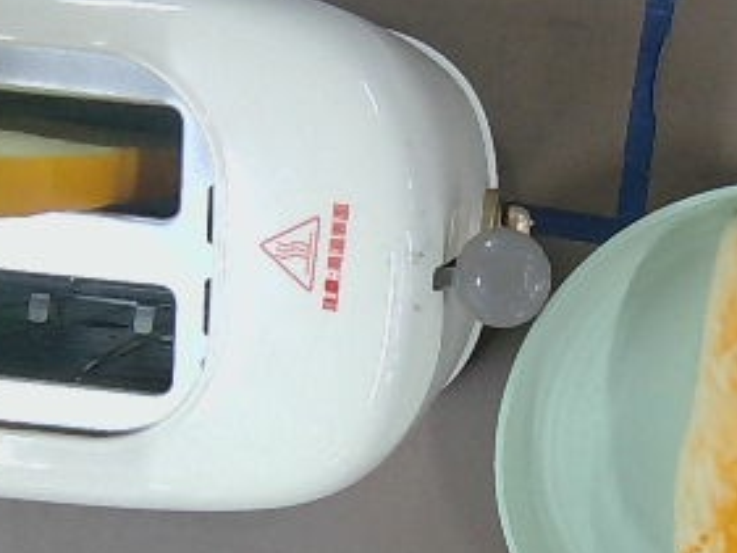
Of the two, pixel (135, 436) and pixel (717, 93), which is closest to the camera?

Pixel (135, 436)

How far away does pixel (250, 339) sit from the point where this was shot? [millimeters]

293 mm

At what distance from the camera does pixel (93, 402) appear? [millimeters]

305 mm

